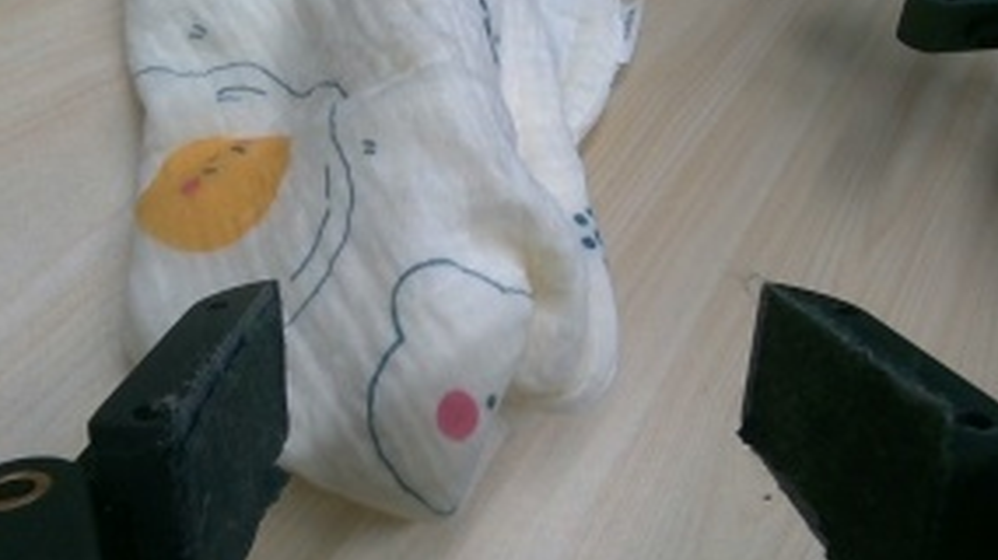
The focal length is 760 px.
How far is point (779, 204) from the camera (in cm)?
25.2
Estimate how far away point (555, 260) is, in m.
0.146
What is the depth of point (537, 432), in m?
0.183
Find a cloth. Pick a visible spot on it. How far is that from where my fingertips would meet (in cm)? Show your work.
Where the fingertips would meet: pixel (516, 337), depth ≈ 11.4 cm
Cloth: pixel (383, 29), depth ≈ 15.4 cm
Forward = object depth - fingertip depth = 15.4 - 11.4 = 4.0 cm
Right of the fingertips ≈ -2.3 cm
Down from the fingertips ≈ -6.0 cm
Distance = sqrt(forward^2 + right^2 + down^2) = sqrt(4.0^2 + (-2.3)^2 + (-6.0)^2) = 7.6 cm
